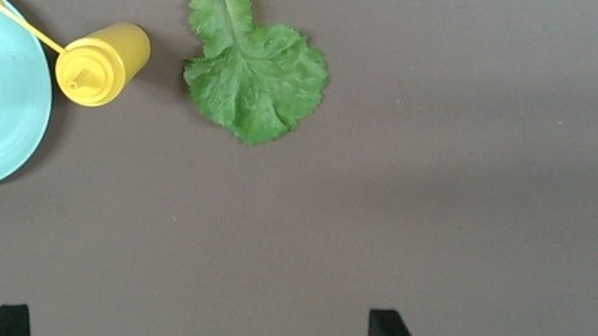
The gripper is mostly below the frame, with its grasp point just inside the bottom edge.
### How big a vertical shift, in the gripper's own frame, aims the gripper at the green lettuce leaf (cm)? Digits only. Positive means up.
5.3

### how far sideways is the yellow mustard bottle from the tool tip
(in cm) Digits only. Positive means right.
-7.9

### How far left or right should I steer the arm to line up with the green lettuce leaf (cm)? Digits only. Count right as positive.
2.5

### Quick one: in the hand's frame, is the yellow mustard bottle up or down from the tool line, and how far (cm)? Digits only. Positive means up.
6.4

